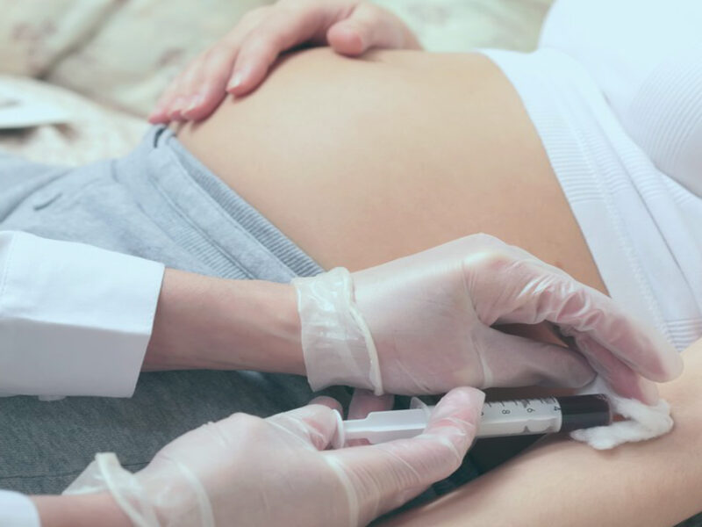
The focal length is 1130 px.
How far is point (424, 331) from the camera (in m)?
0.562
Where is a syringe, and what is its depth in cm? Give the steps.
Location: (492, 418)
Opposite edges: (345, 429), (611, 410)
Apparent span = sqrt((611 - 345)**2 + (429 - 410)**2) = 267 px
Real span ~ 13.0 cm
Distance from the camera = focal length * real span / apparent span = 1130 * 13.0 / 267 = 55.0 cm
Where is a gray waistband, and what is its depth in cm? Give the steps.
Location: (208, 212)
Opposite edges: (131, 155), (313, 274)
Apparent span = sqrt((313 - 131)**2 + (274 - 155)**2) = 217 px
Real span ~ 12.5 cm
Distance from the camera = focal length * real span / apparent span = 1130 * 12.5 / 217 = 65.1 cm
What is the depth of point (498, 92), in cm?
67.7
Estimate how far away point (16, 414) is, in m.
0.560
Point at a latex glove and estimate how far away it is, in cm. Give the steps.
Location: (459, 332)
Opposite edges: (301, 314), (672, 348)
Apparent span = sqrt((672 - 301)**2 + (348 - 314)**2) = 373 px
Real span ~ 18.5 cm
Distance from the camera = focal length * real span / apparent span = 1130 * 18.5 / 373 = 56.0 cm
